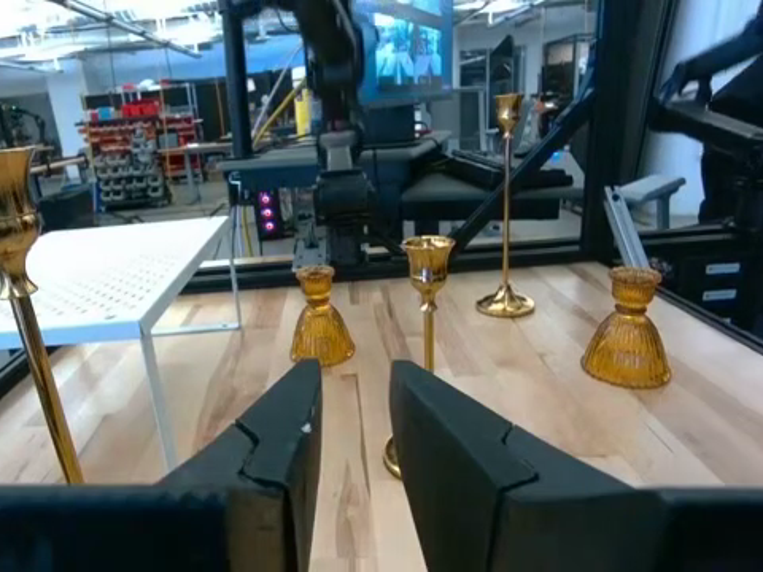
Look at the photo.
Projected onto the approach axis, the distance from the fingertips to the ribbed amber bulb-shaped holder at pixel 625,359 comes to 300 millimetres.
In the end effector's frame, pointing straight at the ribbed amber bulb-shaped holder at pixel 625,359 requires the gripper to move down.
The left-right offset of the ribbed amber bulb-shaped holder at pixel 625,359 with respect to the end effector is 263 millimetres to the right.
